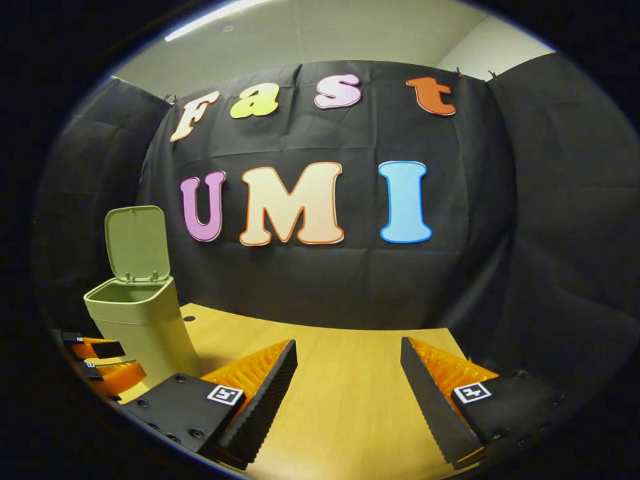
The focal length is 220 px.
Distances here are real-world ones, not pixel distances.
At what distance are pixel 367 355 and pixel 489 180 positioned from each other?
2.807 feet

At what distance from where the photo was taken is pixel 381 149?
698 mm

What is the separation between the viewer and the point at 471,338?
25.96 inches

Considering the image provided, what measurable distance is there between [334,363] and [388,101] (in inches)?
43.85

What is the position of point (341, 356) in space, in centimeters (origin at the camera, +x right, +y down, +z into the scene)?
(5.4, 41.2, 57.2)

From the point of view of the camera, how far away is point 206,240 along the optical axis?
850mm

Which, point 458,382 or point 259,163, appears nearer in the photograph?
point 458,382

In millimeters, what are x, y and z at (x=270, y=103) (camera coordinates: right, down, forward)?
(-257, -719, 779)

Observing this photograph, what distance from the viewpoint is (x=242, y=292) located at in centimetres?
83.6

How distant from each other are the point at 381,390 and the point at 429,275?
18.65 inches

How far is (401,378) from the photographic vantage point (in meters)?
0.431

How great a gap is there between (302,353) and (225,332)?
12.73 inches

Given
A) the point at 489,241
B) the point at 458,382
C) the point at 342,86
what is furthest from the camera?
the point at 342,86

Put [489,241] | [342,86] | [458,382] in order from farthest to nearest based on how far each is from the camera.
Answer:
1. [342,86]
2. [489,241]
3. [458,382]

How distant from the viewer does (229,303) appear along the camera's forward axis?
2.821 feet

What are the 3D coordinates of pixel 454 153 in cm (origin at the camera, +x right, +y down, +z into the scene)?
(50.4, -39.0, 64.0)

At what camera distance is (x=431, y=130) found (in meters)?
0.655

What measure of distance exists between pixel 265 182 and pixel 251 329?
64.2 cm

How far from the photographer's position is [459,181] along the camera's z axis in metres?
0.636

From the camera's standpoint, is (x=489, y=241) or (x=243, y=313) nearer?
(x=489, y=241)

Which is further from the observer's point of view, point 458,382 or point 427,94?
point 427,94

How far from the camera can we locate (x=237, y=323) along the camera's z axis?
0.774m

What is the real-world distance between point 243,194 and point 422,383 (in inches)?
33.71
